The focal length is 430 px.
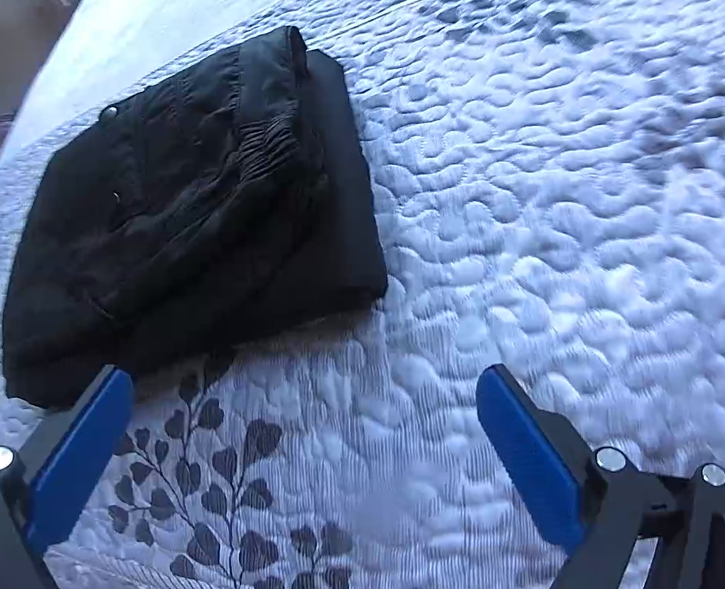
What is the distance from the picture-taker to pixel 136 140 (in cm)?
26.9

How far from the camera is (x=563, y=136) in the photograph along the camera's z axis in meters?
0.246

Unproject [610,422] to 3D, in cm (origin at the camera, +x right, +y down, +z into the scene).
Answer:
(12.4, 6.5, 18.0)

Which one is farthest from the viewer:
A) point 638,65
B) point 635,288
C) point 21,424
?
point 21,424

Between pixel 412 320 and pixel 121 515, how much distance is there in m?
0.257

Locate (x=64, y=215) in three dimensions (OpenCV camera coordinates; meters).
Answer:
(-0.245, -0.062, 0.288)

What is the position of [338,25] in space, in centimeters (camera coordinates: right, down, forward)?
(-1.8, -29.2, 40.3)

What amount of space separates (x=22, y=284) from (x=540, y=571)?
1.371 feet

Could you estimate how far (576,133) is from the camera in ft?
0.797

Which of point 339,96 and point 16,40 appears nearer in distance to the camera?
point 339,96

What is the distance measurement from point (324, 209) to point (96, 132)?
0.229 metres

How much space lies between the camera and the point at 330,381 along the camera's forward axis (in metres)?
0.243

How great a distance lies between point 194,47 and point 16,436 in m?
0.583

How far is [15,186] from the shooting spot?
1.900 feet

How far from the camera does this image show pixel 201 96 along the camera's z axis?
251mm

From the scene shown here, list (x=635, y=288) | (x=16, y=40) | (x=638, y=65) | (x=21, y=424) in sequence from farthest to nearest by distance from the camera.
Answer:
(x=16, y=40)
(x=21, y=424)
(x=638, y=65)
(x=635, y=288)

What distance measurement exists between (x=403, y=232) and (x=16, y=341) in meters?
0.301

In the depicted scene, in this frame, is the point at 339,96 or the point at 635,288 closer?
the point at 635,288

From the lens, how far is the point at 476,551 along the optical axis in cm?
18.7

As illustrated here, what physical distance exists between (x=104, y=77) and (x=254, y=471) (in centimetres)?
78.1

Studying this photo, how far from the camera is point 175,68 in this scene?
0.527 meters

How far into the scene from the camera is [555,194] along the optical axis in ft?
0.765

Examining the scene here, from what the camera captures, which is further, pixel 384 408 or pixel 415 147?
pixel 415 147
